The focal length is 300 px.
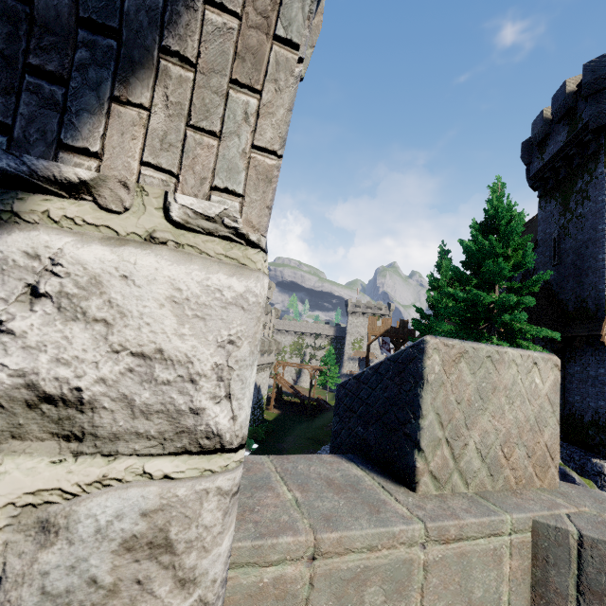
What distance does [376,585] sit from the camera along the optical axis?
143 cm

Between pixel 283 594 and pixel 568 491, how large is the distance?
2281mm

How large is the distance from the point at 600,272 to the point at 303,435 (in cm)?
3223

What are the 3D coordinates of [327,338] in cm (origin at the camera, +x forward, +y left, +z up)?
(7812, -623, -916)

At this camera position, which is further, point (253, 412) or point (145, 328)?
point (253, 412)

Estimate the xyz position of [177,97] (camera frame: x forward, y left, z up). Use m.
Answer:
(0.94, 0.39, 0.64)

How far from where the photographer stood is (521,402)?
2.23 metres

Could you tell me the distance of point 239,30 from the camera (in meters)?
0.93

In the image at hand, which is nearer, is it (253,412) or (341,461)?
(341,461)

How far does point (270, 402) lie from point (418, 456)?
55156 millimetres

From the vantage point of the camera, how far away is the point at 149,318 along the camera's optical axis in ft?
2.95

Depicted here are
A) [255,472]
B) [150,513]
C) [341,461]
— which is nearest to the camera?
[150,513]

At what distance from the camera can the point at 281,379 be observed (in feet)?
179

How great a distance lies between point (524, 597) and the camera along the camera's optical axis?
5.69 ft

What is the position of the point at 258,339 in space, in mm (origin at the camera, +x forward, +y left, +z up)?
(1085, 161, -131)

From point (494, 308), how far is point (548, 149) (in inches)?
527

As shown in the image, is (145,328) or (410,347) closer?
(145,328)

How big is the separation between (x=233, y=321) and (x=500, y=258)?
15.2m

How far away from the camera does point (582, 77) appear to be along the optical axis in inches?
628

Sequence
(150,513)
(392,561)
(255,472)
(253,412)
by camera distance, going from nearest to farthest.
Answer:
(150,513)
(392,561)
(255,472)
(253,412)

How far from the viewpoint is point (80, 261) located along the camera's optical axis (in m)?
0.85

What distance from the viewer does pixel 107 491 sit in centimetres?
83

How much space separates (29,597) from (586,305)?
848 inches
